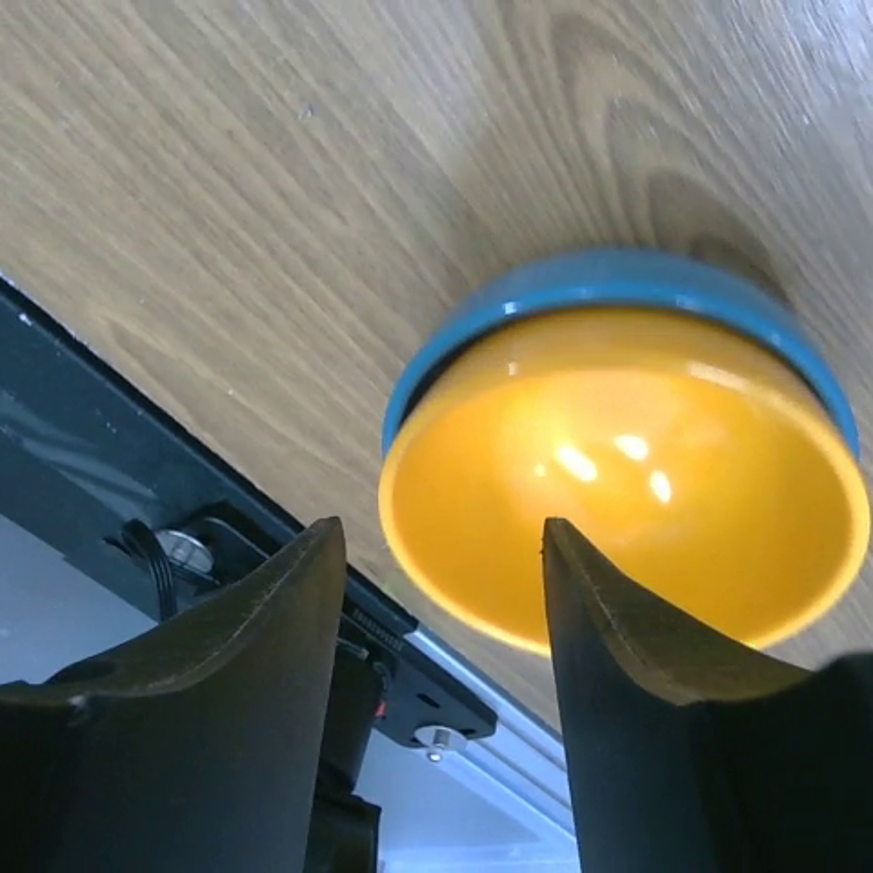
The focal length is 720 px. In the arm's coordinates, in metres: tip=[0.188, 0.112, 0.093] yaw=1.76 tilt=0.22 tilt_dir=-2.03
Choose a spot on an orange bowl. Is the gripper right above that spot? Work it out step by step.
Orange bowl: pixel (630, 473)
Going straight down, the gripper lands at: (496, 324)
Gap right in the image ≈ 0.044 m
Gap up in the image ≈ -0.038 m
Image right, in the arm's axes = (cos(yaw), sin(yaw)) = (cos(1.76), sin(1.76)) = (-0.188, 0.982)
Image up, in the arm's axes = (-sin(yaw), cos(yaw)) = (-0.982, -0.188)
Move = gap right × image right + gap up × image up = 0.044 × (-0.188, 0.982) + (-0.038) × (-0.982, -0.188) = (0.029, 0.050) m
Target = tip + move = (0.188, 0.112) + (0.029, 0.050) = (0.217, 0.162) m
Distance to move = √(0.029² + 0.050²) = 0.058 m
Lined up (within 0.02 m)? 0.058 ≥ 0.02, so no
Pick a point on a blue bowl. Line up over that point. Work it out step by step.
Blue bowl: pixel (612, 284)
Going straight down, the gripper lands at: (496, 324)
Gap right in the image ≈ 0.030 m
Gap up in the image ≈ 0.039 m
Image right, in the arm's axes = (cos(yaw), sin(yaw)) = (cos(1.76), sin(1.76)) = (-0.188, 0.982)
Image up, in the arm's axes = (-sin(yaw), cos(yaw)) = (-0.982, -0.188)
Move = gap right × image right + gap up × image up = 0.030 × (-0.188, 0.982) + 0.039 × (-0.982, -0.188) = (-0.044, 0.022) m
Target = tip + move = (0.188, 0.112) + (-0.044, 0.022) = (0.144, 0.134) m
Distance to move = √((-0.044)² + 0.022²) = 0.049 m
Lined up already (within 0.02 m)? 0.049 ≥ 0.02, so no
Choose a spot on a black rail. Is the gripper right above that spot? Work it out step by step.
Black rail: pixel (66, 437)
Going straight down, the gripper lands at: (496, 324)
Gap right in the image ≈ -0.172 m
Gap up in the image ≈ -0.072 m
Image right, in the arm's axes = (cos(yaw), sin(yaw)) = (cos(1.76), sin(1.76)) = (-0.188, 0.982)
Image up, in the arm's axes = (-sin(yaw), cos(yaw)) = (-0.982, -0.188)
Move = gap right × image right + gap up × image up = -0.172 × (-0.188, 0.982) + (-0.072) × (-0.982, -0.188) = (0.103, -0.155) m
Target = tip + move = (0.188, 0.112) + (0.103, -0.155) = (0.291, -0.043) m
Distance to move = √(0.103² + (-0.155)²) = 0.186 m
Lined up (within 0.02 m)? 0.186 ≥ 0.02, so no
